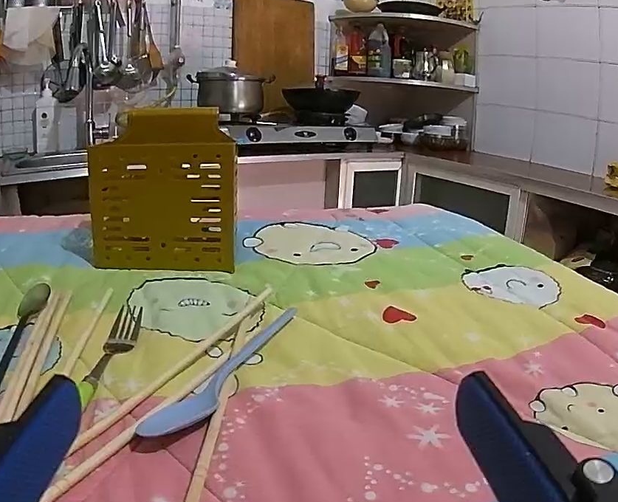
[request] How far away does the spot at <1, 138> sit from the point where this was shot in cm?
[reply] 142.2 cm
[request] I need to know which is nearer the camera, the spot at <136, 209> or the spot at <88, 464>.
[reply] the spot at <88, 464>
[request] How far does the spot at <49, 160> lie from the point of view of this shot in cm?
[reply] 128.8 cm
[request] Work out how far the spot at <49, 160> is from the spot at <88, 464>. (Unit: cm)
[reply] 138.0 cm
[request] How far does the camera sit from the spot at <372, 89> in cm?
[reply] 230.6 cm
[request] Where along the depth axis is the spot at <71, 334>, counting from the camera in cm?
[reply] 31.0 cm
